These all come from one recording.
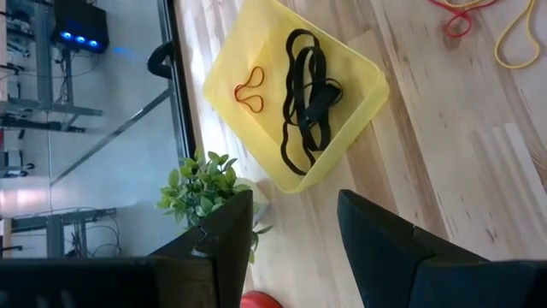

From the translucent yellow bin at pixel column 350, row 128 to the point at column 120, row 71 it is 3.20 m.
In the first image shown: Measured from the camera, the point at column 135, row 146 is 2.64 m away.
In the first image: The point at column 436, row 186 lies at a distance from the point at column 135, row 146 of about 2.79 m.
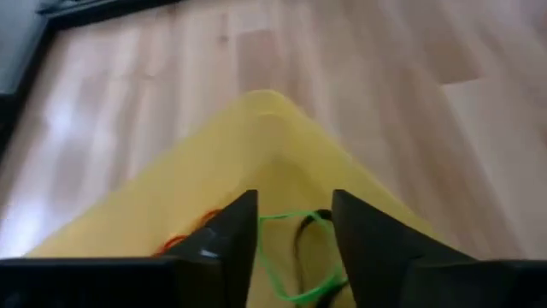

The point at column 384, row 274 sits 0.07 m from the camera.
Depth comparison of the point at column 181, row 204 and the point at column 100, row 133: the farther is the point at column 100, row 133.
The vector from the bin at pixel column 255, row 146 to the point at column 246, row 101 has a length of 0.05 m.
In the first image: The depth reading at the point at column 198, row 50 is 0.59 m.
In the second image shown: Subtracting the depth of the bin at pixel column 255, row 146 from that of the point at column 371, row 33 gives 0.04 m.
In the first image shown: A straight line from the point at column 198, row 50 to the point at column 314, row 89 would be 0.33 m long.
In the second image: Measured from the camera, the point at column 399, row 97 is 0.22 m away.
